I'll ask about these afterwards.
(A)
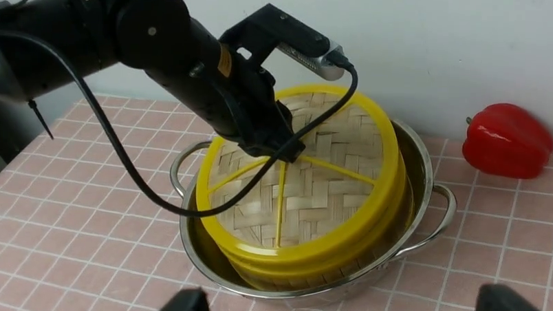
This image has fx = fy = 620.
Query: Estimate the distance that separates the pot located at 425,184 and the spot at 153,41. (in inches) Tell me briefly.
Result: They're about 12.6 inches apart.
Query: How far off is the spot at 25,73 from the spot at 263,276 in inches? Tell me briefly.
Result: About 11.9 inches, straight-line.
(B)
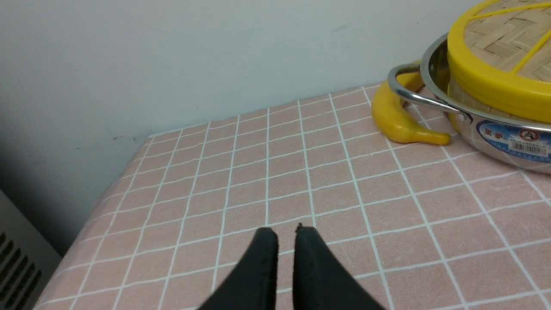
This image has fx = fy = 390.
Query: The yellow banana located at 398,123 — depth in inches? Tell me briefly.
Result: Depth: 16.2 inches.
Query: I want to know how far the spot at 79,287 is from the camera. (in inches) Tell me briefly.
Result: That's 14.5 inches.
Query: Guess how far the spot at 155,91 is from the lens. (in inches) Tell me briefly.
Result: About 22.2 inches.
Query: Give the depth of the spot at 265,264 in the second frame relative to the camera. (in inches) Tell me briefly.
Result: I'd say 3.6 inches.
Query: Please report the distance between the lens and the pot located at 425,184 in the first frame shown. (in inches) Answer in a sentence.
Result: The pot located at 425,184 in the first frame shown sits about 24.7 inches away.
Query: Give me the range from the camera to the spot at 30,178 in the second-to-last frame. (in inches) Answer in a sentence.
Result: The camera is 37.9 inches from the spot at 30,178 in the second-to-last frame.
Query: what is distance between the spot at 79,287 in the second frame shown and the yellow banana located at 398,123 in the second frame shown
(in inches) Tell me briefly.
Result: It comes to 13.9 inches.
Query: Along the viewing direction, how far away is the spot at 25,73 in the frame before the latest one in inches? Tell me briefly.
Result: Depth: 16.2 inches.
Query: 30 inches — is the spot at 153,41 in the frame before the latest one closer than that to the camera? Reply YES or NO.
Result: YES
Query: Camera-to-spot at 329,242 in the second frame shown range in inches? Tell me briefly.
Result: Looks like 13.1 inches.
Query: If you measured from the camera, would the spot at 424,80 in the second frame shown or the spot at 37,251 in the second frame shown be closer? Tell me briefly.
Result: That's the spot at 424,80 in the second frame shown.
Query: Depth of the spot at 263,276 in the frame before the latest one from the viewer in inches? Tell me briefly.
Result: 24.2 inches from the camera.
